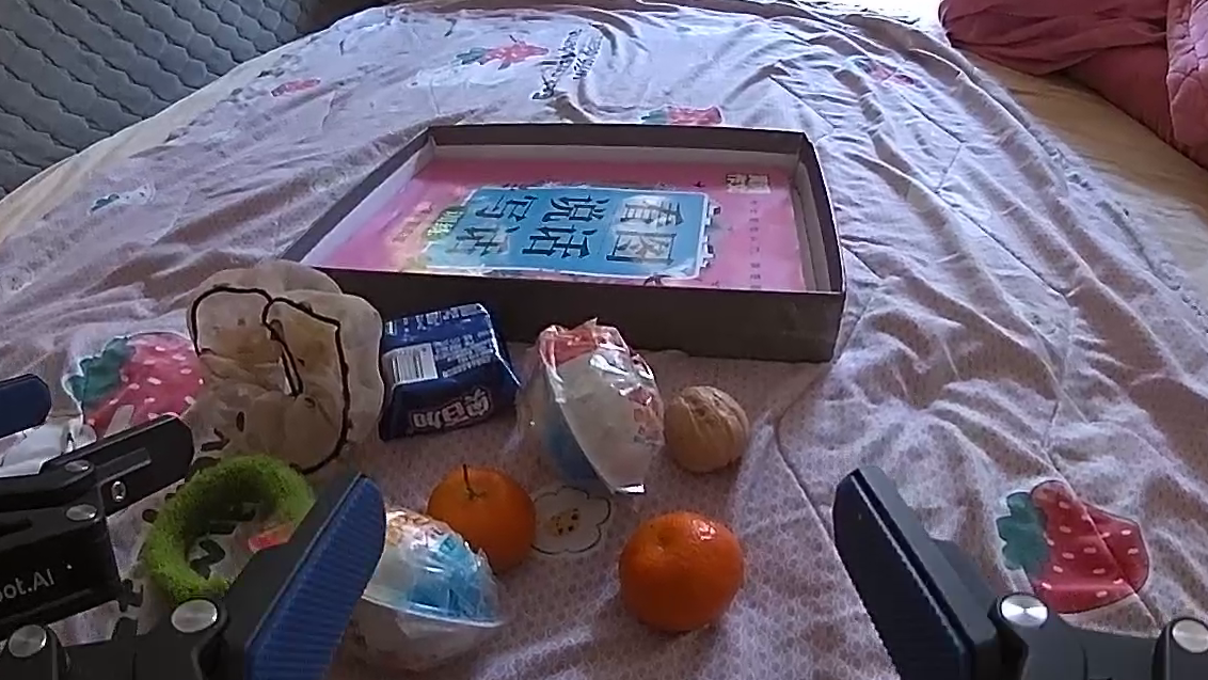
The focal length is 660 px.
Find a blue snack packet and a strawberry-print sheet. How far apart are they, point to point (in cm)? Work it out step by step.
Blue snack packet: at (445, 361), depth: about 27.1 cm
Strawberry-print sheet: at (1032, 365), depth: about 27.8 cm
Difference in the image plane: about 28.0 cm
Depth difference = 27.8 - 27.1 = 0.7 cm
Distance = sqrt(difference in the image plane^2 + depth difference^2) = sqrt(28.0^2 + 0.7^2) = 28.0 cm
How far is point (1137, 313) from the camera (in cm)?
28.2
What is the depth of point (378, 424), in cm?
25.7
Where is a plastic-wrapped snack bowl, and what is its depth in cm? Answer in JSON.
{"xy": [433, 601], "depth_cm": 16.6}
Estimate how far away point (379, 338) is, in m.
0.263
